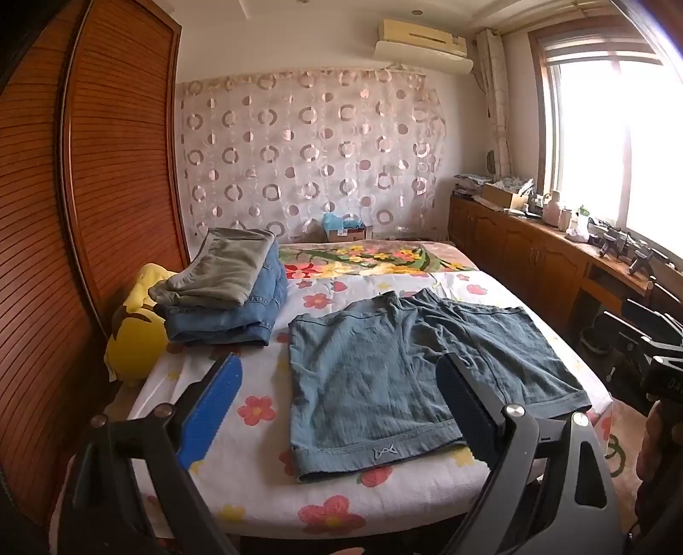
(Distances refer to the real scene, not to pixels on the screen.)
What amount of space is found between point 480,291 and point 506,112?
2094mm

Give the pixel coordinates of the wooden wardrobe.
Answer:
(86, 214)

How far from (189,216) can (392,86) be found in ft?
6.74

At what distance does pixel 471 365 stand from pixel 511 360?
6.6 centimetres

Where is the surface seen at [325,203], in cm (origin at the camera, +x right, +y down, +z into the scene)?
(-12.0, -66.6, 212.4)

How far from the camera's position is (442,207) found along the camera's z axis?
2.22m

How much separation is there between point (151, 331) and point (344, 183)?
189.3 cm

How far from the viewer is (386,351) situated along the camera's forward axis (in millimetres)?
350

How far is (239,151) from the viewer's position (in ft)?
5.94

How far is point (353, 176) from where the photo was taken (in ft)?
6.72

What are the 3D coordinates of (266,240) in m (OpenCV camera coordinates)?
(-0.133, -0.078, 0.460)

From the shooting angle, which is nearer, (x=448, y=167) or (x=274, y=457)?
(x=274, y=457)

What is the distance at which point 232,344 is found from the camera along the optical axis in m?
0.37

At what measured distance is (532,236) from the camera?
1.29 meters

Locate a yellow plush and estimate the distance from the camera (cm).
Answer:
[137,333], 47.6 cm

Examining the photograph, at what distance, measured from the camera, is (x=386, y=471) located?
20.0 centimetres

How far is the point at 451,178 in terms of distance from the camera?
6.931 ft

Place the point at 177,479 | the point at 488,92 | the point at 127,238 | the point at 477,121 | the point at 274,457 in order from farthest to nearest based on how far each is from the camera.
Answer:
the point at 477,121 > the point at 488,92 > the point at 127,238 > the point at 274,457 > the point at 177,479

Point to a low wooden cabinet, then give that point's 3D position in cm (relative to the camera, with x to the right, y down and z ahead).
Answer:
(534, 252), at (120.1, -19.3, 129.2)

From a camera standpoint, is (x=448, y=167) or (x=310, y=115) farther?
(x=448, y=167)
